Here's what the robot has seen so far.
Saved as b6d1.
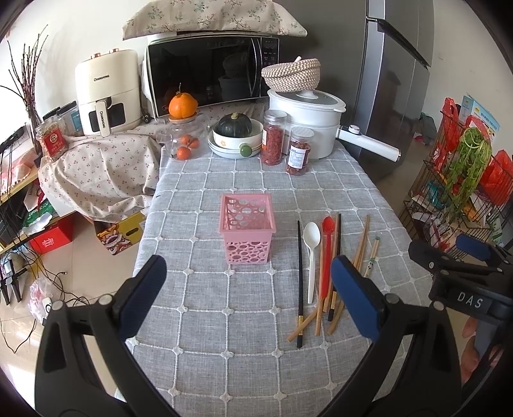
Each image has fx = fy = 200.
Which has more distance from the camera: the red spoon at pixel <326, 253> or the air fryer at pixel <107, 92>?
The air fryer
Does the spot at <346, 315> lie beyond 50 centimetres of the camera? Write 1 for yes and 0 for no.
0
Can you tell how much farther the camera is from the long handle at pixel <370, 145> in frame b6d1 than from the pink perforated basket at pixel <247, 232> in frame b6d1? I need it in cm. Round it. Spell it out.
Twenty-one centimetres
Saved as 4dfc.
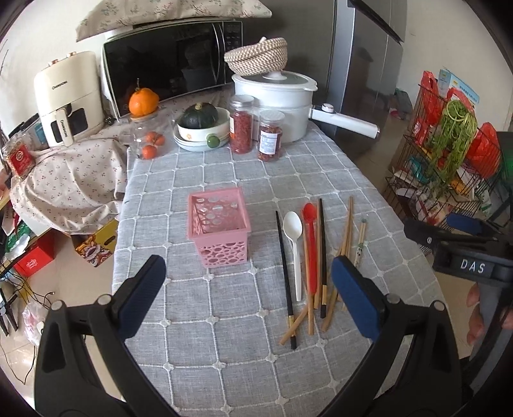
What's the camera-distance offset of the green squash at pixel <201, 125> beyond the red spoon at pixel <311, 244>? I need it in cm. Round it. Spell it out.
Sixteen centimetres
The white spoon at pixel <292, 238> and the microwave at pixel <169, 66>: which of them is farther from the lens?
The microwave
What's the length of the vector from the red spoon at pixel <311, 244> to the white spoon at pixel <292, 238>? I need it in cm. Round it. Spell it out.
Three centimetres
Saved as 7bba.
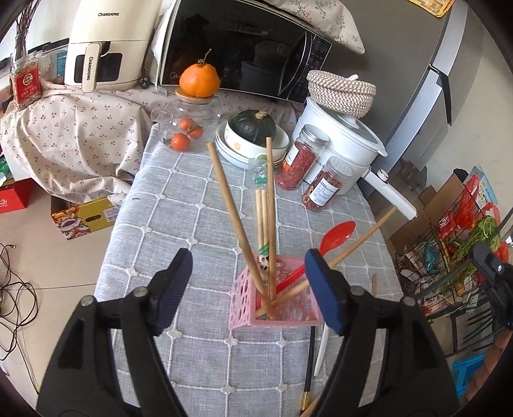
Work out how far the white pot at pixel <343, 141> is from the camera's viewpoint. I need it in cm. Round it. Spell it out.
Thirty-six centimetres
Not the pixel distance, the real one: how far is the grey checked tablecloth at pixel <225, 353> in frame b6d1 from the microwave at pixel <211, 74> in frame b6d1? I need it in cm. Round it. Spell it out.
Seventy centimetres
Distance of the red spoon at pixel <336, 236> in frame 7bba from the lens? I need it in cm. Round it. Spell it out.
Nineteen centimetres
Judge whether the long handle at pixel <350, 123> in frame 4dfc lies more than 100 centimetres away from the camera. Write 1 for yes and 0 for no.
0
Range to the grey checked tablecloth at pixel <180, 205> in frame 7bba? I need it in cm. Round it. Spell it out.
Thirty-two centimetres
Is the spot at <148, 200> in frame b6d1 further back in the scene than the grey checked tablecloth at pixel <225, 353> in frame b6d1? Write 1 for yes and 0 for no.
1
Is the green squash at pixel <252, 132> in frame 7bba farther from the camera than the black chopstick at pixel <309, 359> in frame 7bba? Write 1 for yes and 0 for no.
1
